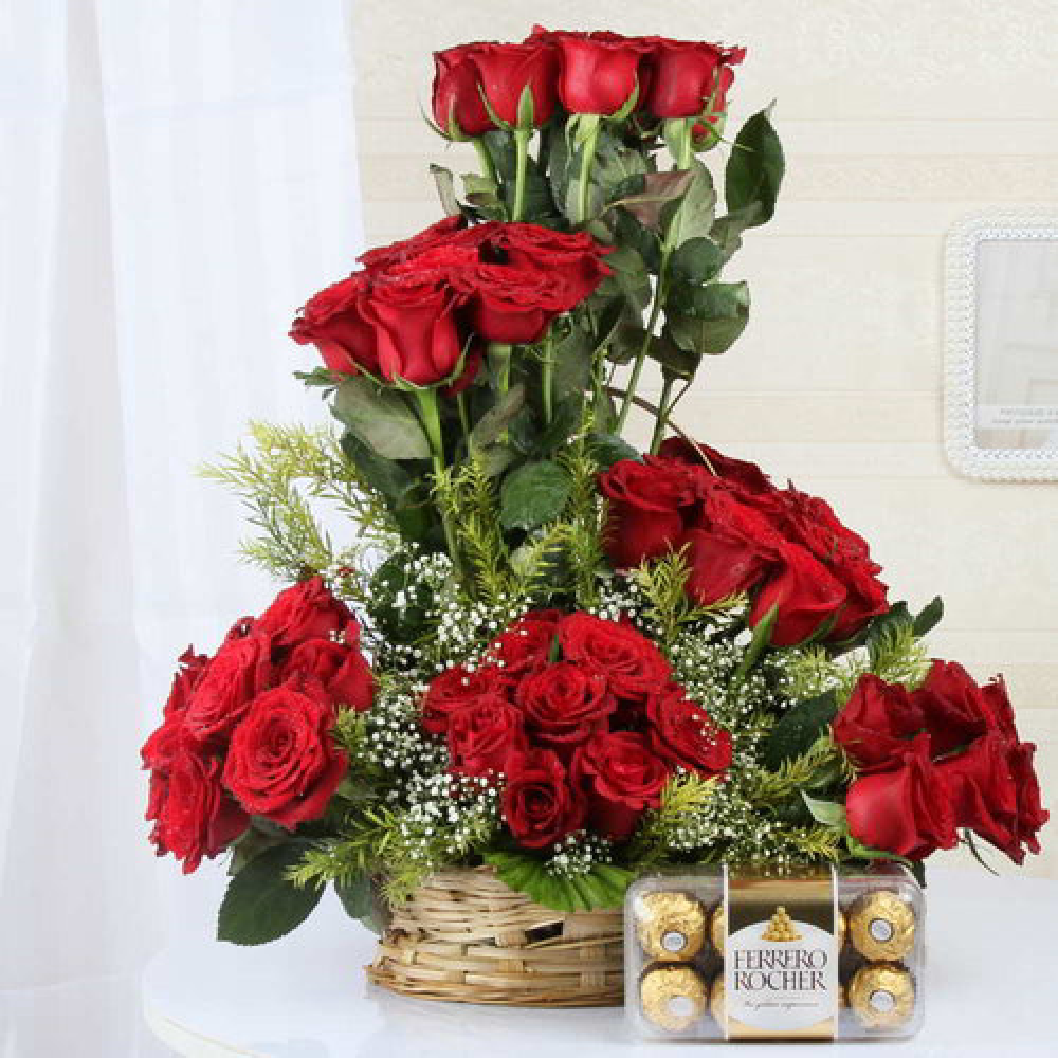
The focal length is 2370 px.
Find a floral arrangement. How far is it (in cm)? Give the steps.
Location: (561, 551)
Edges: (555, 906), (561, 37)
Size in the image = √((561 - 555)² + (906 - 37)²) = 869 px
True size ≈ 45.6 cm
Distance = focal length · true size / size in the image = 2370 · 45.6 / 869 = 124.4 cm
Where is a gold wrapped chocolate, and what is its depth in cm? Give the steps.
Location: (881, 925)
Edges: (864, 894), (900, 957)
Size in the image = √((900 - 864)² + (957 - 894)²) = 73 px
True size ≈ 3.5 cm
Distance = focal length · true size / size in the image = 2370 · 3.5 / 73 = 113.6 cm
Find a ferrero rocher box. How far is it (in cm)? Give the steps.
Location: (775, 953)
Edges: (625, 955), (923, 953)
Size in the image = √((923 - 625)² + (955 - 953)²) = 298 px
True size ≈ 14.5 cm
Distance = focal length · true size / size in the image = 2370 · 14.5 / 298 = 115.3 cm
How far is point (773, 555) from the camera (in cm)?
122.7
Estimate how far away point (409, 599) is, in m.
1.27
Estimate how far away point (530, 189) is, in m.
1.35
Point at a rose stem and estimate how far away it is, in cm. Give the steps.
Location: (439, 458)
Edges: (426, 390), (455, 568)
Size in the image = √((455 - 426)² + (568 - 390)²) = 180 px
True size ≈ 9.5 cm
Distance = focal length · true size / size in the image = 2370 · 9.5 / 180 = 125.1 cm
